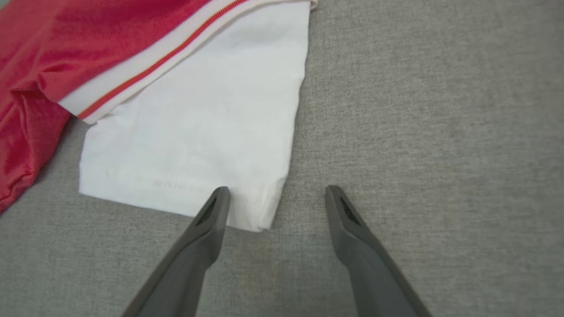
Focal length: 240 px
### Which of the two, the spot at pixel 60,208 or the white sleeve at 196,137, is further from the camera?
the spot at pixel 60,208

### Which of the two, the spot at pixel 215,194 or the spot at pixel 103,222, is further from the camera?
the spot at pixel 103,222

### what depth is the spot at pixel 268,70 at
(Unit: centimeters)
11.8 cm

